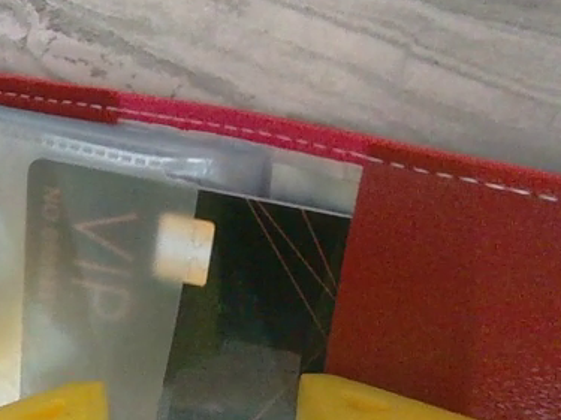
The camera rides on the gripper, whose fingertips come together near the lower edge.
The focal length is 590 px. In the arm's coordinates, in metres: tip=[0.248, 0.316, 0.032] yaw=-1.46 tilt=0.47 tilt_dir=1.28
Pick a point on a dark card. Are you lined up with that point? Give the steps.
Dark card: at (262, 332)
Going straight down, the gripper lands at: (217, 386)
Offset right in the image ≈ 0.007 m
Offset up in the image ≈ 0.011 m
Image right, in the arm's axes = (cos(yaw), sin(yaw)) = (cos(-1.46), sin(-1.46)) = (0.111, -0.994)
Image up, in the arm's axes = (-sin(yaw), cos(yaw)) = (0.994, 0.111)
Move = offset right × image right + offset up × image up = 0.007 × (0.111, -0.994) + 0.011 × (0.994, 0.111) = (0.012, -0.006) m
Goal = tip + move = (0.248, 0.316) + (0.012, -0.006) = (0.260, 0.310) m
Length of the move = √(0.012² + (-0.006)²) = 0.013 m
Lined up (within 0.02 m)? 0.013 < 0.02, so yes
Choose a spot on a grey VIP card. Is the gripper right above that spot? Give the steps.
Grey VIP card: at (96, 289)
Going straight down, the gripper lands at: (217, 386)
Offset right in the image ≈ -0.021 m
Offset up in the image ≈ 0.015 m
Image right, in the arm's axes = (cos(yaw), sin(yaw)) = (cos(-1.46), sin(-1.46)) = (0.111, -0.994)
Image up, in the arm's axes = (-sin(yaw), cos(yaw)) = (0.994, 0.111)
Move = offset right × image right + offset up × image up = -0.021 × (0.111, -0.994) + 0.015 × (0.994, 0.111) = (0.013, 0.023) m
Goal = tip + move = (0.248, 0.316) + (0.013, 0.023) = (0.261, 0.339) m
Length of the move = √(0.013² + 0.023²) = 0.026 m
Lined up (within 0.02 m)? 0.026 ≥ 0.02, so no
